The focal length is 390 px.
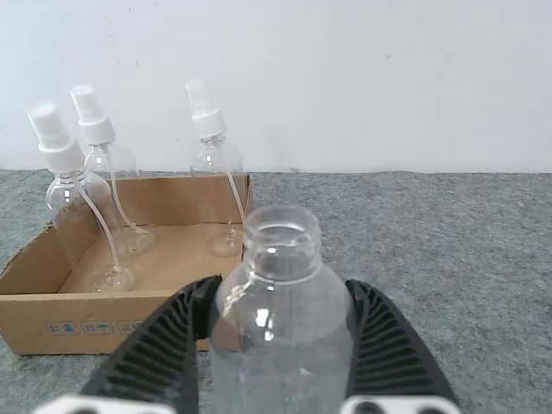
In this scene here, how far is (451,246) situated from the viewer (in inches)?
13.69

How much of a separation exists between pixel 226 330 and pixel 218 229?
244 millimetres

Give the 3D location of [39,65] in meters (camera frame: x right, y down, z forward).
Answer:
(-0.269, -0.161, 0.455)

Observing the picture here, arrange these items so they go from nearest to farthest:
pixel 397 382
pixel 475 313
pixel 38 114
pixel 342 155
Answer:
pixel 397 382 < pixel 38 114 < pixel 475 313 < pixel 342 155

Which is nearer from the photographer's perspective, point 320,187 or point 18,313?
point 18,313

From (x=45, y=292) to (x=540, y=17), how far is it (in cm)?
50.3

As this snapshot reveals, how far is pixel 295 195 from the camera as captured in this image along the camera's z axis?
439mm

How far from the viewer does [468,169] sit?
1.526ft

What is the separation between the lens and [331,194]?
0.435m

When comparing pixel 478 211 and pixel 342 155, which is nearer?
pixel 478 211

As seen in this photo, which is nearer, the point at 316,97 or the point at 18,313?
the point at 18,313

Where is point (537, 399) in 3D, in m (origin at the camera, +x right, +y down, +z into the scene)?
(0.153, 0.112, 0.225)

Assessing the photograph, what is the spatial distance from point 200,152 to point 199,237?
95 millimetres

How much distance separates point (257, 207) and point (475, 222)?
217 millimetres

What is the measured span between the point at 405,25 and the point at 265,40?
0.470 feet

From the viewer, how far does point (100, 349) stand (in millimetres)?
264

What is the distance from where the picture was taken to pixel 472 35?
0.392 metres

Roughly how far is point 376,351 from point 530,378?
0.205 m

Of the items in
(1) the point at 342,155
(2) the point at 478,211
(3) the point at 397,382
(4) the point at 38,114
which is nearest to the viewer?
(3) the point at 397,382

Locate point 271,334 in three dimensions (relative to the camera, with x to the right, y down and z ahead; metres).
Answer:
(-0.001, 0.037, 0.114)

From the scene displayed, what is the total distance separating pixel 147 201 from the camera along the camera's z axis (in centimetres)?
37.7

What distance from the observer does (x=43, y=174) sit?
1.670 feet

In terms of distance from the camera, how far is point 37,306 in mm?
240
